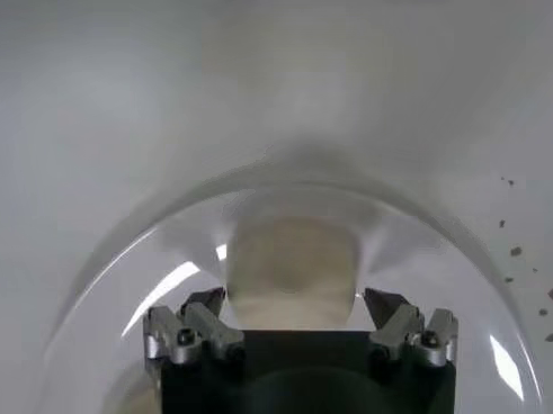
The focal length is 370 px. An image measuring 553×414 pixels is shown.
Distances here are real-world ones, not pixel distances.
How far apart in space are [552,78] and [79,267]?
14.50 inches

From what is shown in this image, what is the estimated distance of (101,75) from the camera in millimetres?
263

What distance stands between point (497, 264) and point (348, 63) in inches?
7.07

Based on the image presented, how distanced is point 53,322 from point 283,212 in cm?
17.1

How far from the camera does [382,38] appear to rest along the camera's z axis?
0.892 feet

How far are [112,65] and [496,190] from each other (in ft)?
0.955

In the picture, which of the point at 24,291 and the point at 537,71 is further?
the point at 537,71

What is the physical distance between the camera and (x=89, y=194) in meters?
0.255

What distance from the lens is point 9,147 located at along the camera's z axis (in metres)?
0.256

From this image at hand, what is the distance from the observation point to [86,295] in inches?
9.02

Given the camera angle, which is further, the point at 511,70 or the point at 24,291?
the point at 511,70

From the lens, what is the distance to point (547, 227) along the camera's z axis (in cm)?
26.3

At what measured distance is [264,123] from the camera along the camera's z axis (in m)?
0.264

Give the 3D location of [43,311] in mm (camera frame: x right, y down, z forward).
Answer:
(-157, 70, 246)

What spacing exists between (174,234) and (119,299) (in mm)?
54

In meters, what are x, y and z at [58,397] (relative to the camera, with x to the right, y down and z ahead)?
(-0.137, 0.119, 0.228)

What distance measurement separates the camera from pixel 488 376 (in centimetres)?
25.1

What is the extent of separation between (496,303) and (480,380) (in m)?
0.055

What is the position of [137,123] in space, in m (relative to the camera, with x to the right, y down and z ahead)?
(-0.098, -0.059, 0.261)

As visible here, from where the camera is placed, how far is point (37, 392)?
0.242 metres
